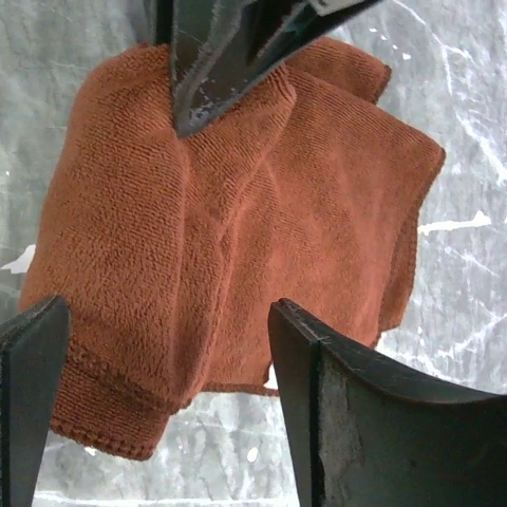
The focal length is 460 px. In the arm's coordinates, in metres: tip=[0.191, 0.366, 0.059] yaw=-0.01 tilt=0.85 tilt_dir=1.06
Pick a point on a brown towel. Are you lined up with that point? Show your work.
Brown towel: pixel (209, 224)
Spot straight below the gripper: (158, 303)
Error right in the image ~ 0.025 m
Error up in the image ~ 0.025 m
Image right, in the arm's axes = (cos(yaw), sin(yaw)) = (cos(-0.01), sin(-0.01)) = (1.000, -0.010)
Image up, in the arm's axes = (-sin(yaw), cos(yaw)) = (0.010, 1.000)
Move = error right * image right + error up * image up = 0.025 * (1.000, -0.010) + 0.025 * (0.010, 1.000) = (0.025, 0.025) m
New position = tip + move = (0.191, 0.366) + (0.025, 0.025) = (0.216, 0.391) m
Distance to move = sqrt(0.025**2 + 0.025**2) = 0.035 m
Lined up (within 0.02 m)? 0.035 >= 0.02, so no
